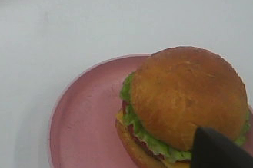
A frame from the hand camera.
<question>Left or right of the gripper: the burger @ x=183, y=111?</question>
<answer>right</answer>
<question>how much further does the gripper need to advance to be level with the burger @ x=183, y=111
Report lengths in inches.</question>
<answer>7</answer>
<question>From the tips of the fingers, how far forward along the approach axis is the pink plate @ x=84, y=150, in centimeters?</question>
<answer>22</answer>
